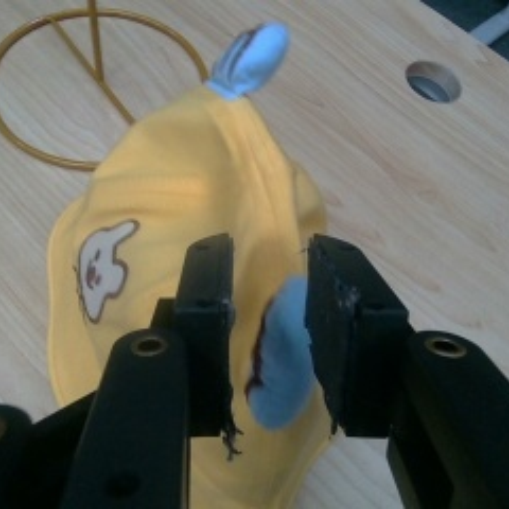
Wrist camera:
Before I go further, how long is the pale blue ear located at [249, 64]? Answer in m. Digits only.
0.04
Measured side to side, is the pale blue ear located at [249, 64] larger than 0.044 meters? (Y/N)
N.
